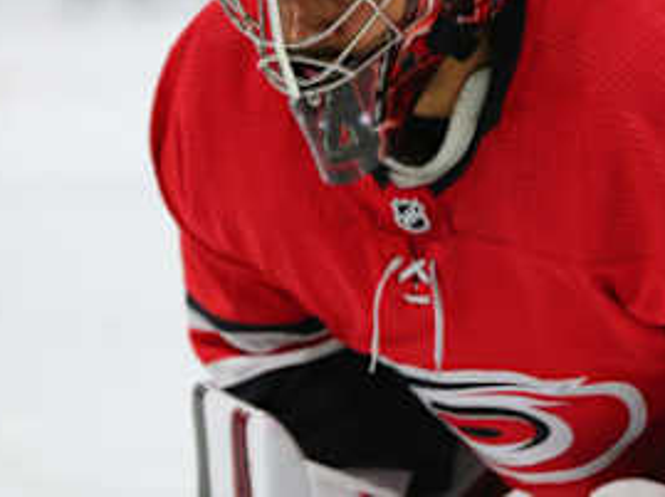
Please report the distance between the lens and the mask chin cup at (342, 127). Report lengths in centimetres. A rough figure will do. 189
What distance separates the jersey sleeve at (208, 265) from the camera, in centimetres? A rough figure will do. 222
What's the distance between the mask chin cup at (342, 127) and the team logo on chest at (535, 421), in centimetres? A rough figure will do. 36
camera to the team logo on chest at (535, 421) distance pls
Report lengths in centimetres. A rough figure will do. 211
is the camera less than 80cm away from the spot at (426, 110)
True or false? false
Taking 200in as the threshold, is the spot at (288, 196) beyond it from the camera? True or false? false
